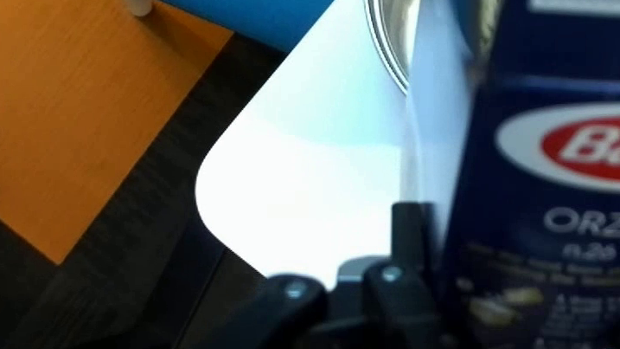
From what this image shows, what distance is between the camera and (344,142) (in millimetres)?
402

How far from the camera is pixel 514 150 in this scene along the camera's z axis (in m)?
0.073

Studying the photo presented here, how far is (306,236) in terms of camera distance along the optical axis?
1.302 ft

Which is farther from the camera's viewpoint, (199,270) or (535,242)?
(199,270)

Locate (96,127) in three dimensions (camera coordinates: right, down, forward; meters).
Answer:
(-0.358, -0.079, 1.111)

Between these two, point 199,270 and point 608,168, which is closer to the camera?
point 608,168

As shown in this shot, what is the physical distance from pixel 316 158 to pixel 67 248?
816mm

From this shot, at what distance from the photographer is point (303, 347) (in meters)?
0.113

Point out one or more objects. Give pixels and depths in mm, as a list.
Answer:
- box (610, 226): 82 mm

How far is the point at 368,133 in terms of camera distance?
40.1 centimetres

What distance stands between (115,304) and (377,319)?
1.039 meters

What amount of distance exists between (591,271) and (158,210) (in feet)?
3.410

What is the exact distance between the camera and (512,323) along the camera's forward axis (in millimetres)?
110

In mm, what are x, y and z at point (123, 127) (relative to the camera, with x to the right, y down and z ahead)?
(-313, -79, 1107)

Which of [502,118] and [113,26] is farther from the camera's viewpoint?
[113,26]

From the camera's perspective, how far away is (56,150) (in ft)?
3.653

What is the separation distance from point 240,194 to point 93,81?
803 millimetres

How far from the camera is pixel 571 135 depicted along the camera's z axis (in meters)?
0.069
